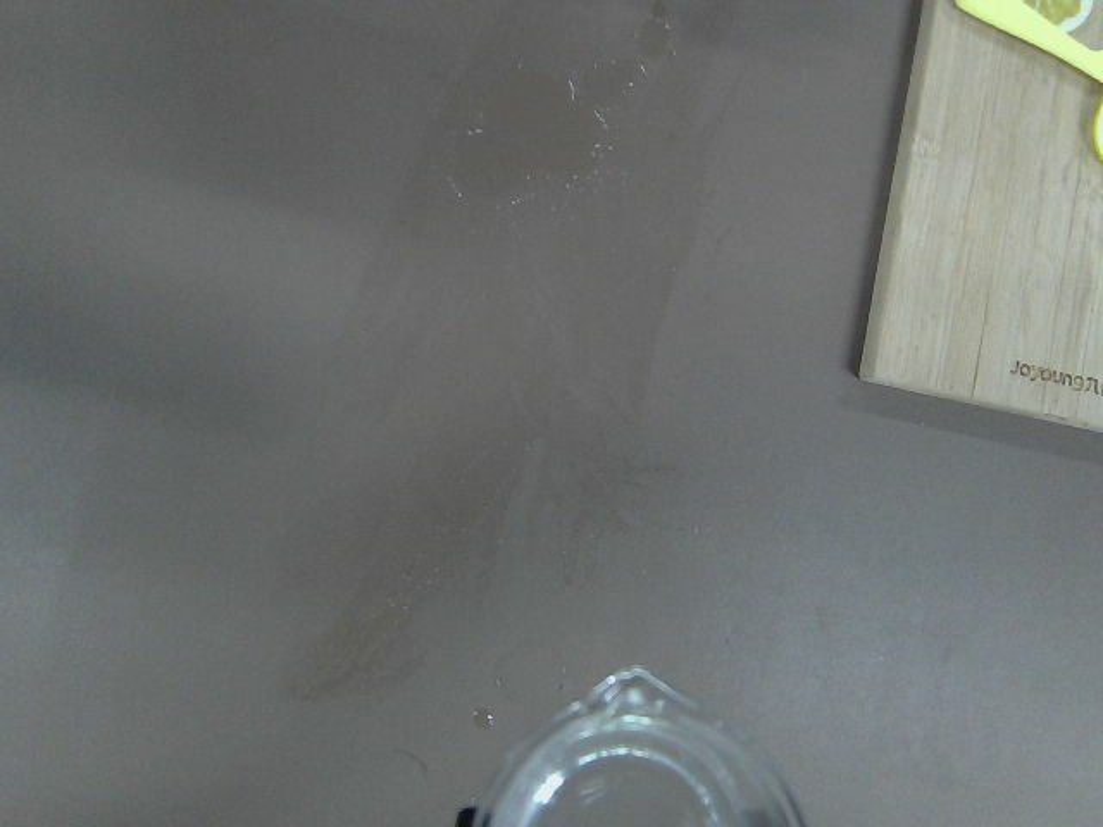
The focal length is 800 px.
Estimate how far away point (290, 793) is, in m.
0.438
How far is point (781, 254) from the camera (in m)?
0.482
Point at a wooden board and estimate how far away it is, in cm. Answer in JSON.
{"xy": [986, 309], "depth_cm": 47.5}
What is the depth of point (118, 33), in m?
0.448
